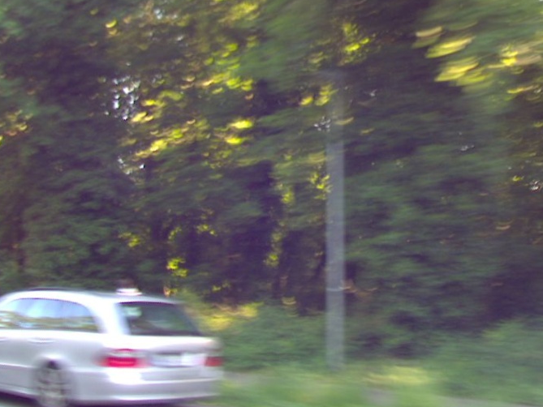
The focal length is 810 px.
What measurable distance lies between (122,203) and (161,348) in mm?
15254

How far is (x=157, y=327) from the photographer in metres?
10.2

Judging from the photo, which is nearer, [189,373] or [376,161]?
[189,373]

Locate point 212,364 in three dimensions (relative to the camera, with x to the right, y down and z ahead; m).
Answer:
(-0.70, 1.86, 9.54)

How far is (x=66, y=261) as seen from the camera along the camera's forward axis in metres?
22.3

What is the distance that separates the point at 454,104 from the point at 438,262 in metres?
2.79

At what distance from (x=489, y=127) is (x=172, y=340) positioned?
828 centimetres

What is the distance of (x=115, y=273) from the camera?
73.9 ft

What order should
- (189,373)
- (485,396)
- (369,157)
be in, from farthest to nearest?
(369,157)
(485,396)
(189,373)

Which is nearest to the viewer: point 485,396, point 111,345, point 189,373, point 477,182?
point 111,345

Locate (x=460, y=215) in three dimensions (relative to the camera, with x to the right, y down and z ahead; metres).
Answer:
(3.44, 0.21, 14.64)

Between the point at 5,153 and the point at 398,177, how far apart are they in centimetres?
1782

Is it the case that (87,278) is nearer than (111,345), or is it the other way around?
(111,345)

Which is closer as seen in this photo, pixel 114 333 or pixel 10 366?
pixel 114 333

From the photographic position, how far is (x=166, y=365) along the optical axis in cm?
898

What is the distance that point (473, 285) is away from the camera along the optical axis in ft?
50.7

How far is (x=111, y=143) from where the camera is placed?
23767 mm

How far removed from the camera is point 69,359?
354 inches

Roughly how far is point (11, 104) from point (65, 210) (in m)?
3.12

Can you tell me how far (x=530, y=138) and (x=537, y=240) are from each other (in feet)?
10.7

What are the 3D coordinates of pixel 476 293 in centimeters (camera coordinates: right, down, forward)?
(386, 165, 1514)

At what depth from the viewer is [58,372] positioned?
9046 mm

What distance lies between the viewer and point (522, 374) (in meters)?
12.3
